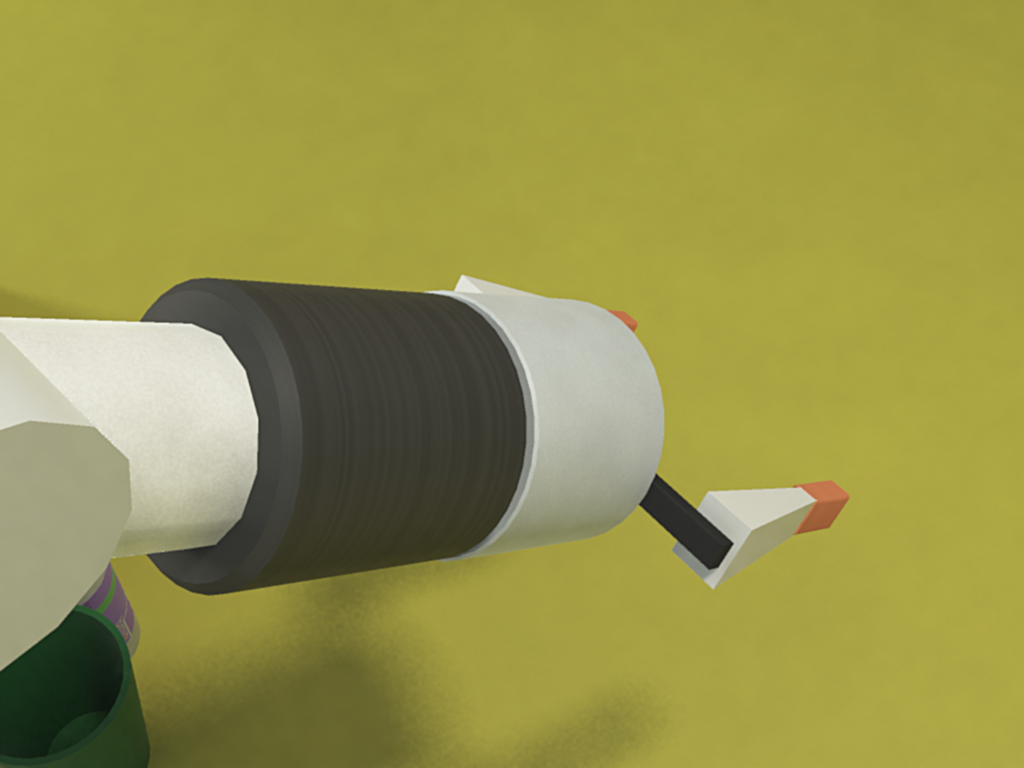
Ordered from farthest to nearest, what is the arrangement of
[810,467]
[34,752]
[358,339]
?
1. [810,467]
2. [34,752]
3. [358,339]

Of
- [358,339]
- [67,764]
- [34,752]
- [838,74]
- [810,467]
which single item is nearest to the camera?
[358,339]

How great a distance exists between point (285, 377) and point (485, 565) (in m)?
0.424

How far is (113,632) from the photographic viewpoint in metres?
0.545

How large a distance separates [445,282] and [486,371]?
1.593 ft

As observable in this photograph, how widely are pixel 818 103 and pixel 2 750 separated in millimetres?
667

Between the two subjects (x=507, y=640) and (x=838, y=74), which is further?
(x=838, y=74)

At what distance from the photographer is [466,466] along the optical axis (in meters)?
0.302

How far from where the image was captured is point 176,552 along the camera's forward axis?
0.941ft

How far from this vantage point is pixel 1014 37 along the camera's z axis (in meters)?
0.948

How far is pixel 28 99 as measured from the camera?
879mm

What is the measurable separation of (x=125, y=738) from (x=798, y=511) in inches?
12.75

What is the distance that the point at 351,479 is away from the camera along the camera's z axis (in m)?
0.274

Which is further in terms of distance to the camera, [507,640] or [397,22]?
[397,22]

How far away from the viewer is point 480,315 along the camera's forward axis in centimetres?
32.6

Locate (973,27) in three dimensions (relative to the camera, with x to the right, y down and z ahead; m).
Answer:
(0.349, -0.269, 0.954)

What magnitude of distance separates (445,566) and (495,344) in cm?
37.2

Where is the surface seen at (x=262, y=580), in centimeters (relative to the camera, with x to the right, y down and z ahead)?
(-5.5, 4.3, 27.8)

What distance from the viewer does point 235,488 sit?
266mm

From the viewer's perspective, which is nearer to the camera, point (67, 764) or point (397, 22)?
point (67, 764)

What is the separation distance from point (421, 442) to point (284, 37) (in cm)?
70.6

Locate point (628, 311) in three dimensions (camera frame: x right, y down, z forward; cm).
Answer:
(7.2, -4.5, 78.1)

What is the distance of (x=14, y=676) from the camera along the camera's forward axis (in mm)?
566
